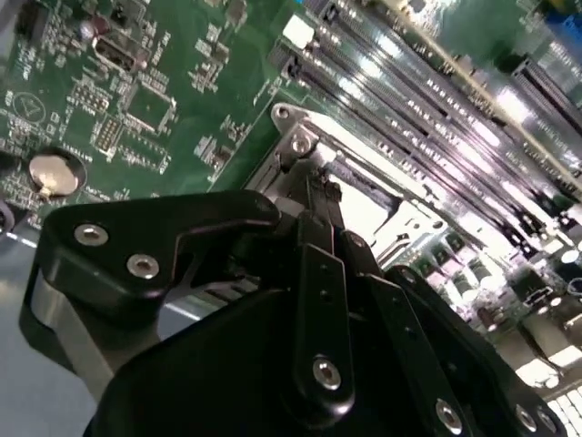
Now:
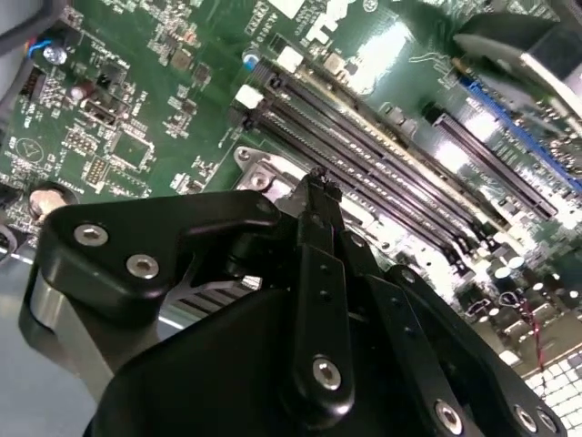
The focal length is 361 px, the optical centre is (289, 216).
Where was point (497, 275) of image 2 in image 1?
[564, 259]
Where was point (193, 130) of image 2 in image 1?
[223, 83]
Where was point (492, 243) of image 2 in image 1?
[565, 221]
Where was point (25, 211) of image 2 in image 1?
[24, 183]
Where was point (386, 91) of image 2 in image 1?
[457, 33]
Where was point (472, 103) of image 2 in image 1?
[556, 49]
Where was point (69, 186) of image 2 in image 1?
[76, 152]
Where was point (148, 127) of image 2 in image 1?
[170, 78]
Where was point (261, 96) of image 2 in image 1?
[312, 34]
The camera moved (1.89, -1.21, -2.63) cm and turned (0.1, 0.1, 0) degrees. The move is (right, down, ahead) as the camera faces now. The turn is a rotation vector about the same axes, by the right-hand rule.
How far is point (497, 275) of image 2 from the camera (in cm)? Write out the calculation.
Match in image 1: (564, 259)
Lens distortion: small
With the camera's turn undone = (564, 259) rotated by (-0.1, -0.1, 0) degrees = (563, 260)
Disparity in x = 563 - 497 = 66 px
Pixels from centre = 563 - 289 = 274 px
Depth = (focal length × move right - pixels from centre × move ahead) / disparity = (361 × 1.89 - 274 × (-2.63)) / 66 = (682.29 - (-720.62)) / 66 = 1402.91 / 66 = 21.3 cm
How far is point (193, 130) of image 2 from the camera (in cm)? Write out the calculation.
Match in image 1: (223, 83)
Lens distortion: small
With the camera's turn undone = (223, 83) rotated by (-0.1, -0.1, 0) degrees = (222, 84)
Disparity in y = 84 - 130 = -46 px
Pixels from centre = 84 - 216 = -132 px
Depth = (focal length × move down - pixels from centre × move ahead) / disparity = (361 × (-1.21) - (-132) × (-2.63)) / (-46) = (-436.81 - 347.16) / (-46) = -783.97 / (-46) = 17.0 cm
